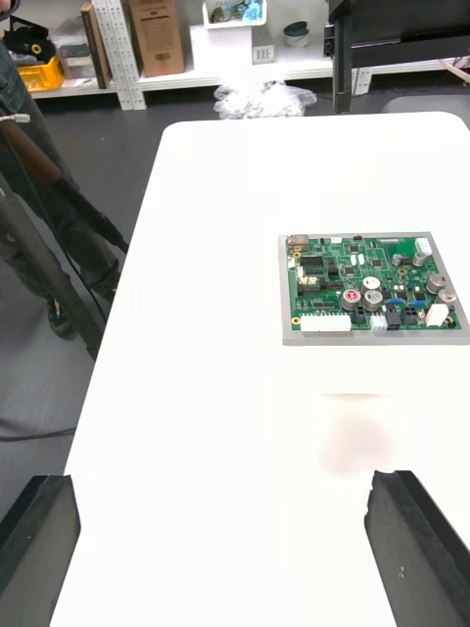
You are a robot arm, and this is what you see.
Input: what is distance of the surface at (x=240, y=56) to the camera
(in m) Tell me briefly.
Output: 2.272 m, roughly.
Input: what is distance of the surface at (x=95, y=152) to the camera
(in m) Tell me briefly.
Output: 2.219 m, roughly.
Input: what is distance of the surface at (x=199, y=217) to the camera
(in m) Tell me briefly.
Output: 0.771 m, roughly.
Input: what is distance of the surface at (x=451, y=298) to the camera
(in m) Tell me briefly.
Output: 0.416 m, roughly.
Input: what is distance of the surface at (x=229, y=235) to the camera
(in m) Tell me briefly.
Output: 0.735 m, roughly.
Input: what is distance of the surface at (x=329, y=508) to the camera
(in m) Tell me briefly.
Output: 0.445 m, roughly.
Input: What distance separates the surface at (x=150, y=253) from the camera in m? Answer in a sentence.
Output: Its depth is about 0.717 m.
